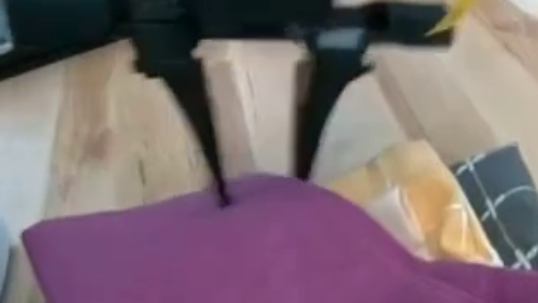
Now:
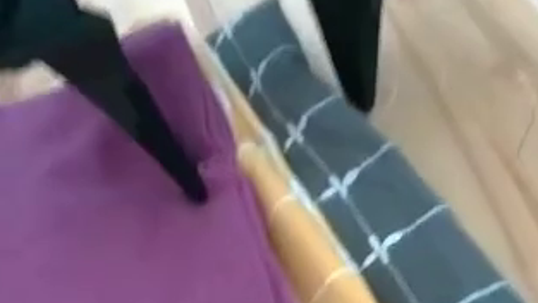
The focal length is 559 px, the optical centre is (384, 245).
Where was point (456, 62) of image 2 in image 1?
out of view
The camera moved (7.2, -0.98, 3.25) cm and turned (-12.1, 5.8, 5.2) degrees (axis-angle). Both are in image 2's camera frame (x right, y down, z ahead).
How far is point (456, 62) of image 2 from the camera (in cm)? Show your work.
Match in image 1: out of view, so can't triangulate
Estimated depth ≈ 23.6 cm
